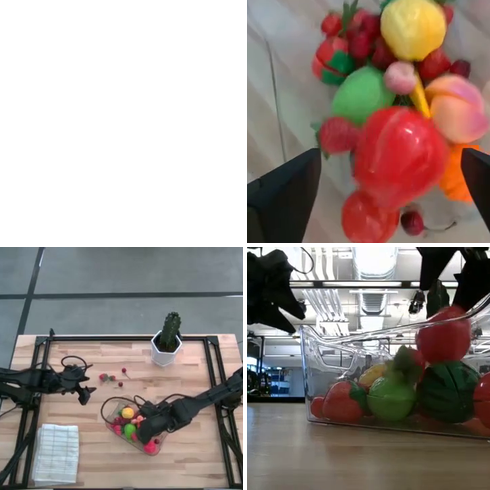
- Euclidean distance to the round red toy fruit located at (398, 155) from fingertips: 2.9 cm
